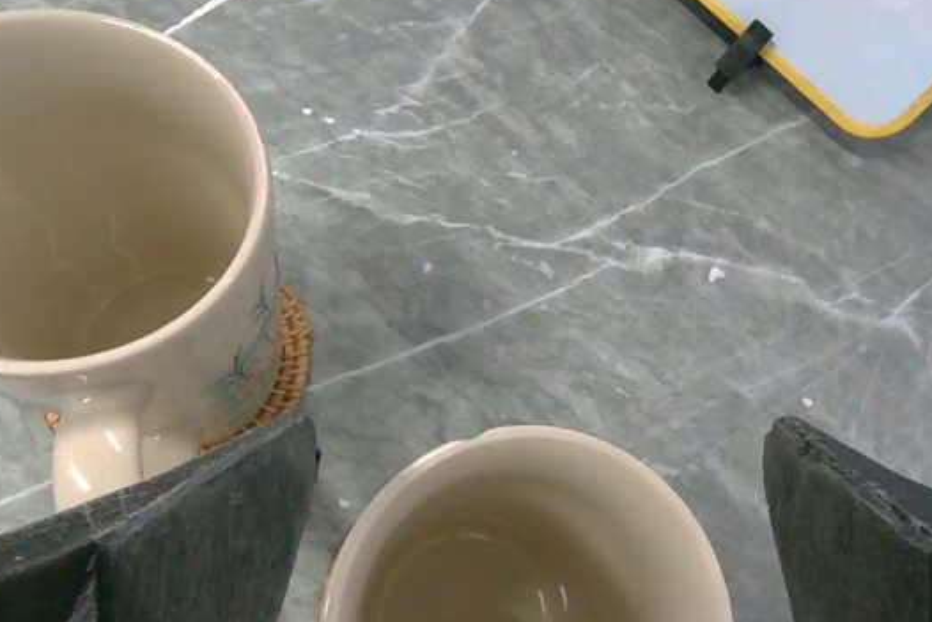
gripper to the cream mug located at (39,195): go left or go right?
left

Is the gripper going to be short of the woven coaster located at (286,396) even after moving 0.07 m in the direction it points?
yep

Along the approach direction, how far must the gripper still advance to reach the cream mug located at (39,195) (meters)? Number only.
0.092

